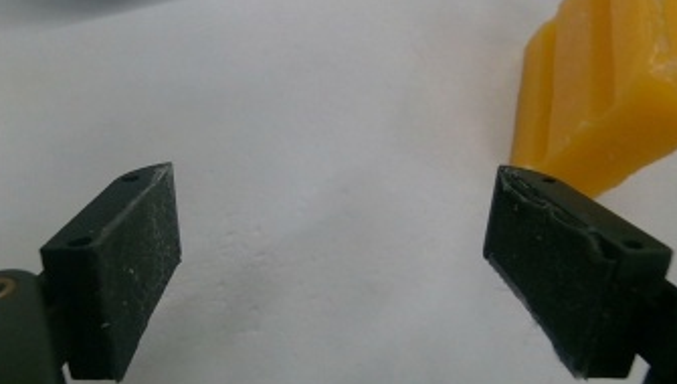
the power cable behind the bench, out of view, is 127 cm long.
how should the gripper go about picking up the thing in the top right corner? move the open fingers over to it, line them up with its sides and close gently.
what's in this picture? an orange-yellow block with grooves sits at the upper right on a pale surface, with two dark gripper fingers open in front of the camera.
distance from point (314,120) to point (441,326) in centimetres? Approx. 9.3 cm
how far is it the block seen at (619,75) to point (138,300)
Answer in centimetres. Approx. 15.9 cm
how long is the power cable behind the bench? 127 cm
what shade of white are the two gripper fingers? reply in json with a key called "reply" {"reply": "they aren't white, both fingers are black"}
